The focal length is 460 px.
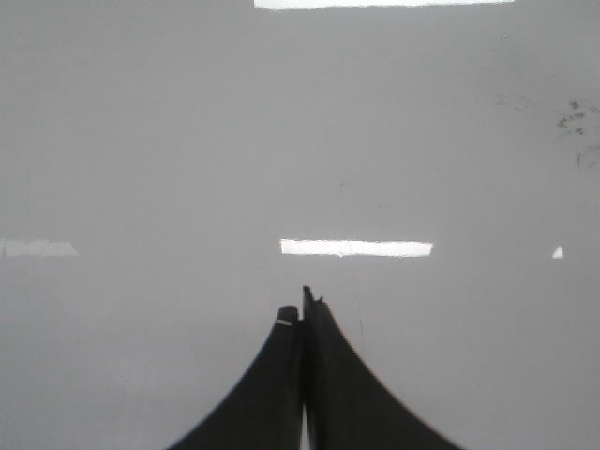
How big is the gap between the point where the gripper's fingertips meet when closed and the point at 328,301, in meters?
0.25

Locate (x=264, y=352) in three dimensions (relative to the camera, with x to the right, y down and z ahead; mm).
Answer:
(-6, 26, 87)

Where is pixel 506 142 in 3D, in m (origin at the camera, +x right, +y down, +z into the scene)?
(0.169, -0.058, 0.376)

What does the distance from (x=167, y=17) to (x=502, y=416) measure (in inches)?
16.54

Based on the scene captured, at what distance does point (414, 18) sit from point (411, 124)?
0.09 m

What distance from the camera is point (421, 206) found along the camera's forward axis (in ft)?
1.22

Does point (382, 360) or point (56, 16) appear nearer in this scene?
point (382, 360)

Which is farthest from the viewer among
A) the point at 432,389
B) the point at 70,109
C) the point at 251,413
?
the point at 70,109

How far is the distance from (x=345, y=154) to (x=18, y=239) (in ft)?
0.91

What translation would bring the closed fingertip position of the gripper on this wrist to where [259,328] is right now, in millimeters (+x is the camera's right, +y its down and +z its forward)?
(-33, 58, 246)

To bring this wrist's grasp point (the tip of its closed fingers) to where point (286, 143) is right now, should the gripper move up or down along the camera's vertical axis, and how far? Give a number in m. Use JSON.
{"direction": "up", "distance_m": 0.090}

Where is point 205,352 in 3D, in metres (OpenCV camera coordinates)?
(-0.071, 0.108, 0.361)

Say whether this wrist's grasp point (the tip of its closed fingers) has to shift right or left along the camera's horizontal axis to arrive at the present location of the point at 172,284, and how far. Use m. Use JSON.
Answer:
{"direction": "left", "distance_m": 0.103}

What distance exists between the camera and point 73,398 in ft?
1.18

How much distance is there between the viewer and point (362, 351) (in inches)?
14.05

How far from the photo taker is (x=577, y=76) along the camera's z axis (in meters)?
0.38

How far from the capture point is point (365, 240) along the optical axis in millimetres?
369

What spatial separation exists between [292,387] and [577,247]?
35.7 cm

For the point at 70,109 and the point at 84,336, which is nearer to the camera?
the point at 84,336

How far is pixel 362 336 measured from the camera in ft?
1.18

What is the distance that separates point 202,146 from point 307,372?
0.32 meters

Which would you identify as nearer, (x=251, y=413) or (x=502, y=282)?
(x=251, y=413)

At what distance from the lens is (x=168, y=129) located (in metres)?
0.39

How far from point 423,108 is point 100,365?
12.97 inches

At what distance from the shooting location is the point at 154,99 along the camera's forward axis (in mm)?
394

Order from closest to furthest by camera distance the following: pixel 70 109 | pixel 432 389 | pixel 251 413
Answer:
pixel 251 413, pixel 432 389, pixel 70 109

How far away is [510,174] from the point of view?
37.2cm
